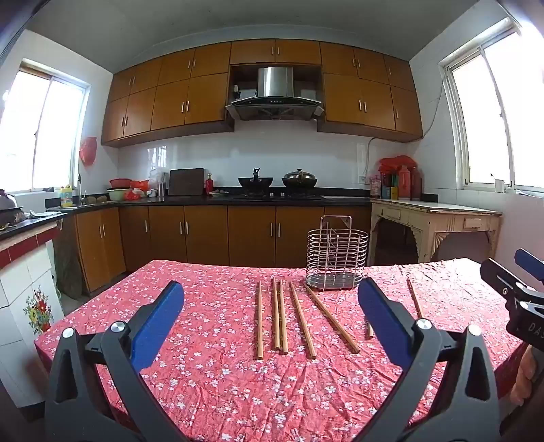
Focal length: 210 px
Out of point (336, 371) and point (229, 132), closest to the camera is point (336, 371).
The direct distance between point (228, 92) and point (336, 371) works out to 209 cm.
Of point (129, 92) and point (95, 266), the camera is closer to point (95, 266).
